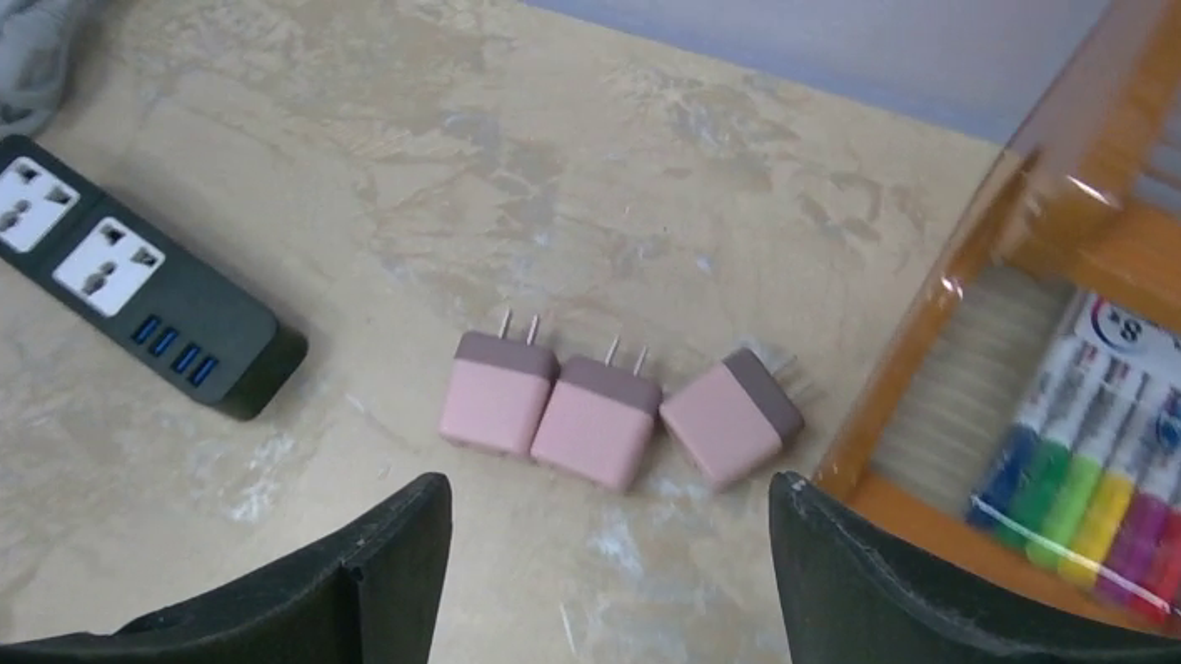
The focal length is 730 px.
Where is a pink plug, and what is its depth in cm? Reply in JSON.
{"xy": [601, 412], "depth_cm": 28.6}
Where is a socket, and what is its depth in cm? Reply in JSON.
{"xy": [189, 324], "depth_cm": 29.9}
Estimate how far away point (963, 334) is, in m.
0.294
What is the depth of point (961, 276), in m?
0.267
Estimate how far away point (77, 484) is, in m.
0.318
